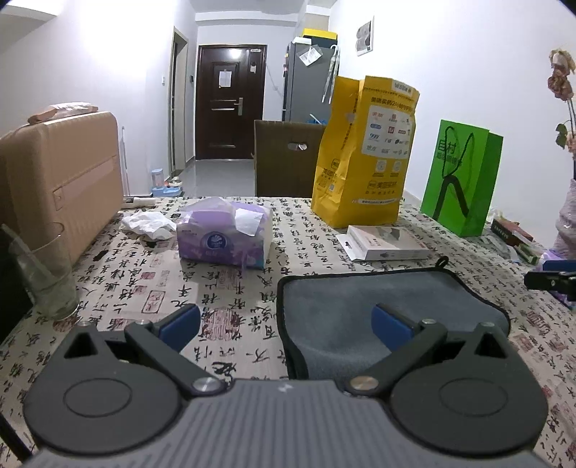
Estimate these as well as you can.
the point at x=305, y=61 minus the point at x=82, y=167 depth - 2.210 meters
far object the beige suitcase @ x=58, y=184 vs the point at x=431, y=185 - The point at x=431, y=185
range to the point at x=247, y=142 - 4.406 meters
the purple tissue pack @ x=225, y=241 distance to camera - 0.377 meters
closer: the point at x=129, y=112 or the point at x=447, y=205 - The point at x=447, y=205
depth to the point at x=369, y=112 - 0.437 meters
